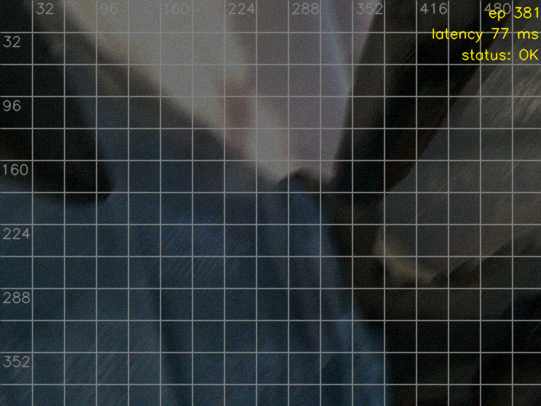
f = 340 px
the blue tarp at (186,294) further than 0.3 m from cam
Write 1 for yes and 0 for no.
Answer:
0
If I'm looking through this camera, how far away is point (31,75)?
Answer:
I'd say 0.071 m.
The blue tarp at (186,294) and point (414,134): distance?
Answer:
Just about 0.136 m.
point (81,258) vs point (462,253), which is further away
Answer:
Point (462,253) is the more distant one.
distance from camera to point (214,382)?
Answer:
The camera is 0.156 m from point (214,382).
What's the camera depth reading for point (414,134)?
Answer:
Estimated at 0.063 m.
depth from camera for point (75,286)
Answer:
Point (75,286) sits about 0.127 m away.
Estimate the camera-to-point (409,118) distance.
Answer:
Estimated at 0.060 m.
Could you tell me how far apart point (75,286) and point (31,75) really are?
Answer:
Estimated: 0.084 m.
